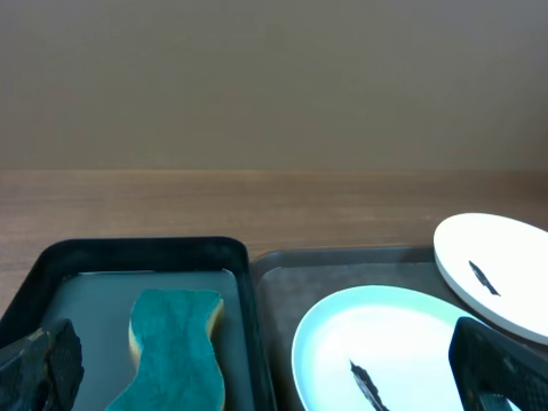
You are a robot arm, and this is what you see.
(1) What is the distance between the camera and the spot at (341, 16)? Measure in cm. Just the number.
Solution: 52.3
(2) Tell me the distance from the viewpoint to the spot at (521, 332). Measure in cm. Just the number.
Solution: 32.7
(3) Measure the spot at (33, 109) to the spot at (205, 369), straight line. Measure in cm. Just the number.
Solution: 46.3
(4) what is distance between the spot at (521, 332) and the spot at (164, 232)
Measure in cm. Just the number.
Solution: 37.2
